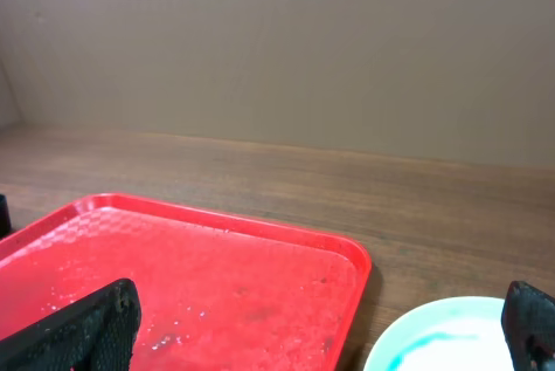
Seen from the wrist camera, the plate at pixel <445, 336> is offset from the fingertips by ninety-four millimetres right.
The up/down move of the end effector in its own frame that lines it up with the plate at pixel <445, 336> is one hundred seventy-two millimetres down.
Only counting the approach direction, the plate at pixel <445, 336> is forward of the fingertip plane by one hundred thirty-five millimetres.
